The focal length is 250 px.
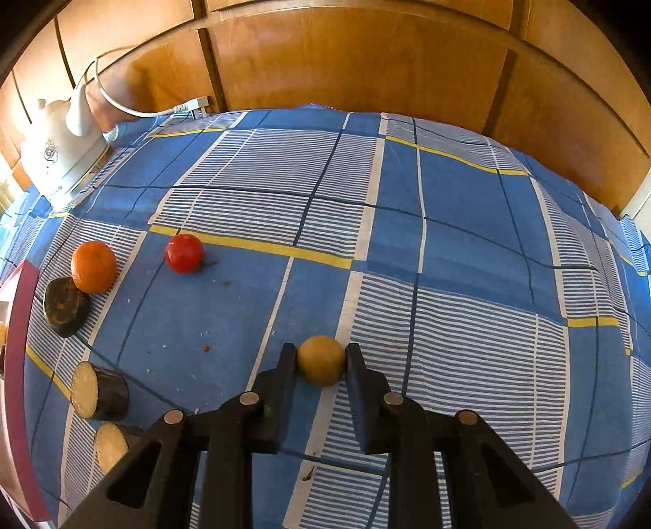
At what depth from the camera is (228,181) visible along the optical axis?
188 mm

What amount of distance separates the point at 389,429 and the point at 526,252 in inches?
7.05

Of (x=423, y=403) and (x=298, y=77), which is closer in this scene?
(x=423, y=403)

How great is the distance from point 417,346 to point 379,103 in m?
0.297

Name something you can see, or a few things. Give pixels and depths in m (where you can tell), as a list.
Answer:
- small red tomato-like fruit [183, 252]: 0.137 m
- kettle [56, 147]
- dark brown chunk [66, 306]
- smaller orange [94, 265]
- small round yellow-brown fruit [321, 359]: 0.108 m

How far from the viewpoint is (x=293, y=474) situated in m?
0.094

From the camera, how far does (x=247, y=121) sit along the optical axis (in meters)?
0.242

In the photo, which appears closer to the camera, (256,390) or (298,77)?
(256,390)

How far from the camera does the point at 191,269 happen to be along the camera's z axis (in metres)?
0.143

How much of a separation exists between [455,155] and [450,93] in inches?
4.20

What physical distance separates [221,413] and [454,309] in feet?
0.426

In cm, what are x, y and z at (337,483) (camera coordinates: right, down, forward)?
(0.8, 9.4, 9.1)

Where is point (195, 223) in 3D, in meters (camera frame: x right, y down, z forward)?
(-0.095, -0.046, 0.168)

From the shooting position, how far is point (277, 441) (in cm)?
6.5

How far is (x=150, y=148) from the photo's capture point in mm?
238

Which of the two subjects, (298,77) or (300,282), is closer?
(300,282)

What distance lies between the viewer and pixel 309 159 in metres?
0.196

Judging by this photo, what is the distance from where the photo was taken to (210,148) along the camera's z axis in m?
0.219
